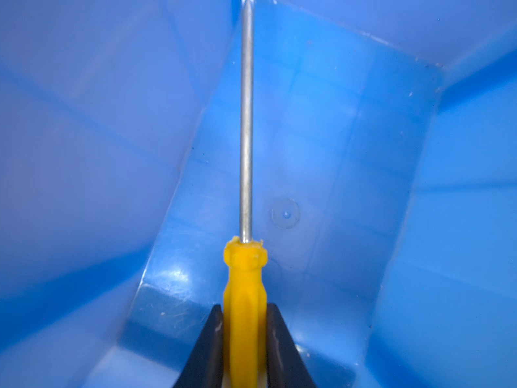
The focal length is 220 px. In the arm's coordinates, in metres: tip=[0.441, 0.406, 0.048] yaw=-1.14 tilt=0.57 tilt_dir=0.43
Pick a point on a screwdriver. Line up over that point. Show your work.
Screwdriver: at (245, 271)
Spot straight below the gripper: (243, 315)
Offset right in the picture ≈ 0.000 m
Offset up in the picture ≈ 0.020 m
Picture right, in the arm's axes = (cos(yaw), sin(yaw)) = (cos(-1.14), sin(-1.14)) = (0.418, -0.909)
Picture up, in the arm's axes = (-sin(yaw), cos(yaw)) = (0.909, 0.418)
Move = offset right × picture right + offset up × picture up = 0.000 × (0.418, -0.909) + 0.020 × (0.909, 0.418) = (0.018, 0.008) m
Target = tip + move = (0.441, 0.406) + (0.018, 0.008) = (0.459, 0.414) m
Length of the move = √(0.018² + 0.008²) = 0.01970 m
Already lined up (within 0.02 m)? 0.01970 < 0.02, so yes
